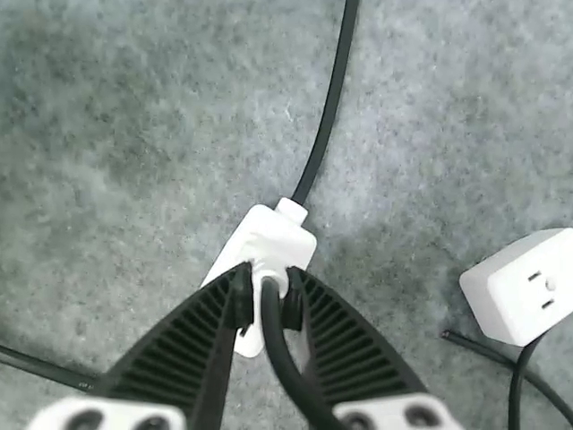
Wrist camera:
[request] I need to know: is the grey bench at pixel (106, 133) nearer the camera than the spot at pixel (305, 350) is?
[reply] no
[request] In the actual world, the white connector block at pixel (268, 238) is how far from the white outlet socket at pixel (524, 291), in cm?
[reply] 10.0cm
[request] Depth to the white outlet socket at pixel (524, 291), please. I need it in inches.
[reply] 6.1in
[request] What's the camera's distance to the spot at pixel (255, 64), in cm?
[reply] 15.9cm
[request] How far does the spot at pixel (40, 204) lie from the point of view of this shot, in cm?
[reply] 14.9cm
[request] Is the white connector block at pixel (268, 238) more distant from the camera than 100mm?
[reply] yes
